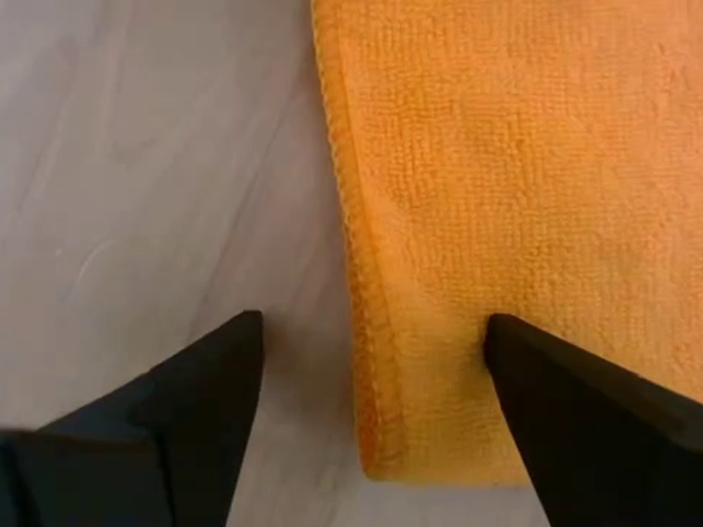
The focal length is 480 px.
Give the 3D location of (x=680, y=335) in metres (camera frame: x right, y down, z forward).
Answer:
(0.074, 0.016, 0.107)

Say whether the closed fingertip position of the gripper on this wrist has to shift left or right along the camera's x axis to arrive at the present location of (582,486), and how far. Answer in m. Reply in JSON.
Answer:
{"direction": "right", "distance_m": 0.028}

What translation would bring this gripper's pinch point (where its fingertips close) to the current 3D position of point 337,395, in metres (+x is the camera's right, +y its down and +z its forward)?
(-0.010, 0.009, -0.011)

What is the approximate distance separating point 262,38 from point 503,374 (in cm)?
8.3

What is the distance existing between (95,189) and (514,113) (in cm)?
9.0

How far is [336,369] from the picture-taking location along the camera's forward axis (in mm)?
98

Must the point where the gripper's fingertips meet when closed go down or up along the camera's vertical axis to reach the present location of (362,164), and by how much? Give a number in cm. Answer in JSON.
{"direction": "up", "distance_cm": 3.9}

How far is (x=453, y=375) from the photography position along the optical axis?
0.100 meters

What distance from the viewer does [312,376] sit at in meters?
0.097

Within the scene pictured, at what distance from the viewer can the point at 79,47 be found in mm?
91

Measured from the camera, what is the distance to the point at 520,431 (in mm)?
92

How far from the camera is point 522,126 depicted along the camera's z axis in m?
0.105

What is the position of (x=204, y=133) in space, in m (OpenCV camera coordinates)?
(-0.029, -0.026, 0.094)

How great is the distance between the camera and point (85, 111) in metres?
0.092

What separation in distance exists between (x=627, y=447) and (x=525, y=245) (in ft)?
0.160

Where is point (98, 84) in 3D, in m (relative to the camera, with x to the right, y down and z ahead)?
(-0.050, -0.035, 0.092)

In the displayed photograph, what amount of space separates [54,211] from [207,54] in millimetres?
43

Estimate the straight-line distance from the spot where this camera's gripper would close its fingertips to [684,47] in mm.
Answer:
97

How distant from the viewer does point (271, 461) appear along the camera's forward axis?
96 millimetres

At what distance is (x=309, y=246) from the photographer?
9.6 cm

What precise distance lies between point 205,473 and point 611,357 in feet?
0.287

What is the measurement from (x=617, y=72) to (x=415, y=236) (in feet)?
0.198
